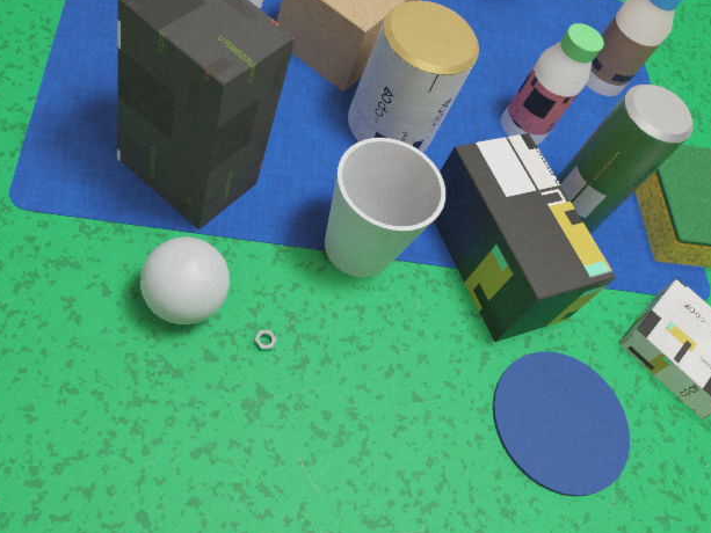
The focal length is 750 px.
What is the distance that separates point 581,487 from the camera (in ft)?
1.694

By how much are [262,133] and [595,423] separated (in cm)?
31.2

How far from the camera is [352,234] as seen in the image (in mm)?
502

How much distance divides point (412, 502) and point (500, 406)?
0.313 feet

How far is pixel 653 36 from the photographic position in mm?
665

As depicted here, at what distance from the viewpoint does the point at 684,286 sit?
599mm

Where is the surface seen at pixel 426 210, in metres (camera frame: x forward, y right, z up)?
(0.520, 0.049, 0.039)

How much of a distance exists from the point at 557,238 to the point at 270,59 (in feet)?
0.773

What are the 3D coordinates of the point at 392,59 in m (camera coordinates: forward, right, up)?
(0.534, 0.027, 0.149)

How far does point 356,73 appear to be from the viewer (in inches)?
25.06

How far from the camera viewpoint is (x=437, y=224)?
59.2cm

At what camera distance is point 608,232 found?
643 millimetres

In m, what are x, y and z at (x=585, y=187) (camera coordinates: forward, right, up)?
(0.581, 0.177, 0.062)

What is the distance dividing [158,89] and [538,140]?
35.4 centimetres

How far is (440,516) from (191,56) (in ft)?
1.050

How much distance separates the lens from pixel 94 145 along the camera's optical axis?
54.9cm

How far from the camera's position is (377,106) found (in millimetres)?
572
